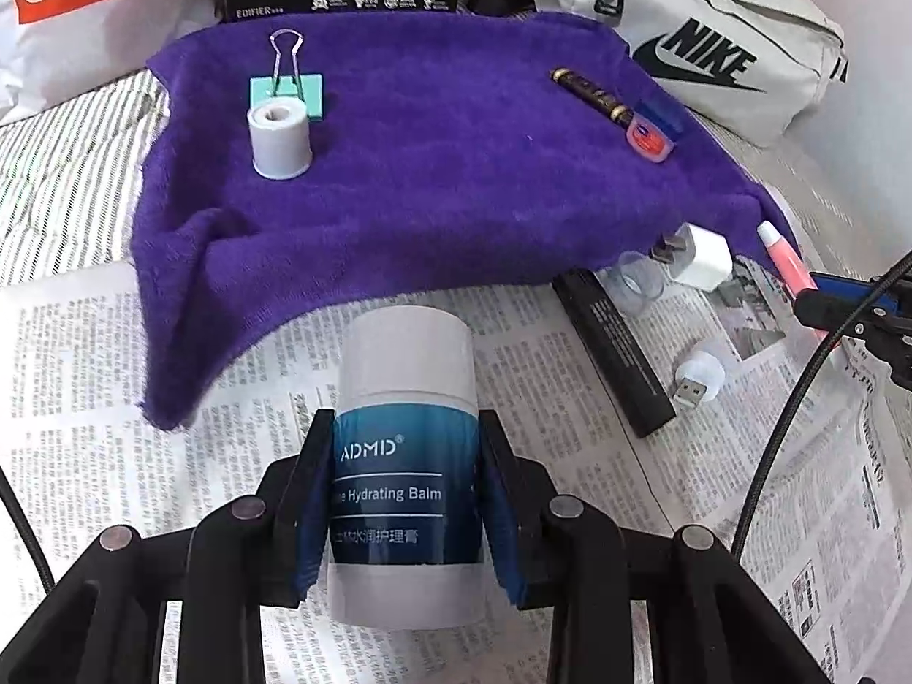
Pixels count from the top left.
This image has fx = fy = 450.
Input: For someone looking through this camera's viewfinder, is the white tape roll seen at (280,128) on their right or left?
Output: Left
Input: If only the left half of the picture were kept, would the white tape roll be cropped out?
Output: No
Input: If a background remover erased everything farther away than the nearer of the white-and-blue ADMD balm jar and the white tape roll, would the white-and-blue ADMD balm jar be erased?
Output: No
